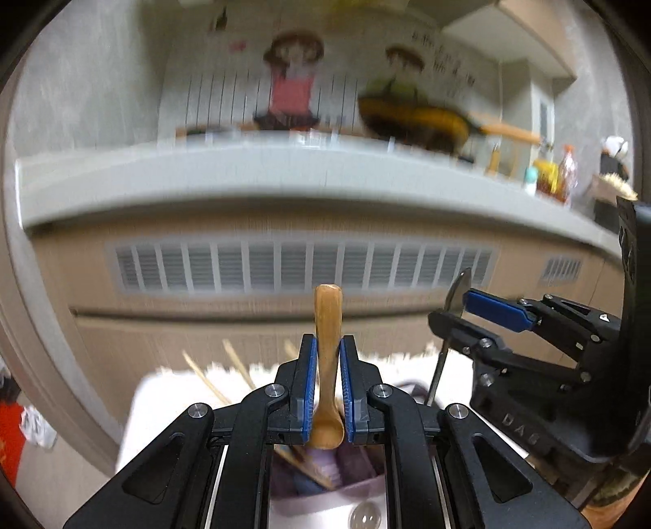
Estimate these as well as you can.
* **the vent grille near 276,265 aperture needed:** 6.6 cm
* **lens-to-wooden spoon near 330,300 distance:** 10.5 cm
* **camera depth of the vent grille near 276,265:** 29.0 cm
